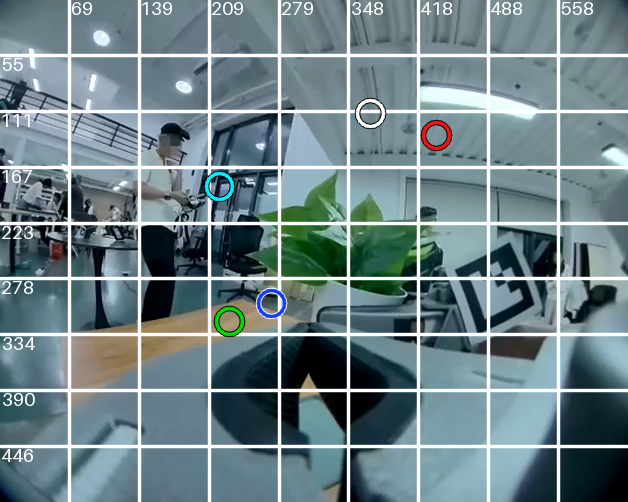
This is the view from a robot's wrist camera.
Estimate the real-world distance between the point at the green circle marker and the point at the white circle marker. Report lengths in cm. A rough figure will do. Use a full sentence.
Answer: distance from the point at the green circle marker to the point at the white circle marker is roughly 256 cm
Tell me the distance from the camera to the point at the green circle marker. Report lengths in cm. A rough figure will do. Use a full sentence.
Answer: The range from the camera to the point at the green circle marker is 81 cm.
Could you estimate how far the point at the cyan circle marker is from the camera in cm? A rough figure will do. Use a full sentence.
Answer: From the lens, the point at the cyan circle marker is about 463 cm away.
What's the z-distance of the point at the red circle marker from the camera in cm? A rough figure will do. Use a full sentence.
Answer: The photo places the point at the red circle marker at a depth of 190 cm.
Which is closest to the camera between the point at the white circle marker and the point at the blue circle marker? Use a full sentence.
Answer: Looking at the point at the white circle marker and the point at the blue circle marker, what sits nearer the lens is the point at the white circle marker.
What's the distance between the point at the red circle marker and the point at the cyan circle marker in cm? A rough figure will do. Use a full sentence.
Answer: The segment joining the point at the red circle marker and the point at the cyan circle marker has a length of 534 cm.
